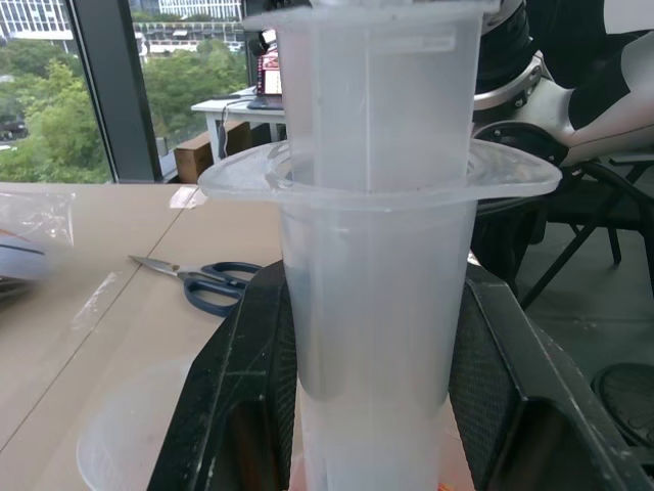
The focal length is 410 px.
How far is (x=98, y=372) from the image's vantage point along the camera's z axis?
305mm

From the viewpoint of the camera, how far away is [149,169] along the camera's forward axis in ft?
3.523

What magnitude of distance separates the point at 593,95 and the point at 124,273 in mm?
428

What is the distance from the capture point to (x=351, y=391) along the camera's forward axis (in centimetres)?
8.0

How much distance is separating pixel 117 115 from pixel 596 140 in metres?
1.054

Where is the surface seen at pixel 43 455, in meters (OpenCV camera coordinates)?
(-0.174, 0.127, 0.244)

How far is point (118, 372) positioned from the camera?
0.307 meters

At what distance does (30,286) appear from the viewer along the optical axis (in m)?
0.391

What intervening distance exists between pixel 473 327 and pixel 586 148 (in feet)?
0.821

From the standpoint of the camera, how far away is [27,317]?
0.353m

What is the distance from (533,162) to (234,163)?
0.059 meters

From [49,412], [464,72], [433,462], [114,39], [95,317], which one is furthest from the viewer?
[114,39]

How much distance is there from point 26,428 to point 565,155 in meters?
0.399

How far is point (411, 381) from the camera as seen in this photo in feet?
0.255

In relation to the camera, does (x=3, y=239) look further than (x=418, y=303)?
Yes

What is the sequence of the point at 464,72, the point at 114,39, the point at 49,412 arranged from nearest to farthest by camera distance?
the point at 464,72
the point at 49,412
the point at 114,39

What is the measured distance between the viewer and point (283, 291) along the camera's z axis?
0.078 metres

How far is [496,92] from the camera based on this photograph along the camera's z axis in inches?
9.91

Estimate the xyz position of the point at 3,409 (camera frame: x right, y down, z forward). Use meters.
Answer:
(-0.222, 0.111, 0.272)

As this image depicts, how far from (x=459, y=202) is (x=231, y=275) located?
0.366 m

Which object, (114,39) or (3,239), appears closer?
(3,239)

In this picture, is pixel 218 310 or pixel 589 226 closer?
pixel 218 310

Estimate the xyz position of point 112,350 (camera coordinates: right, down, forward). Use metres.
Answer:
(-0.175, 0.084, 0.326)
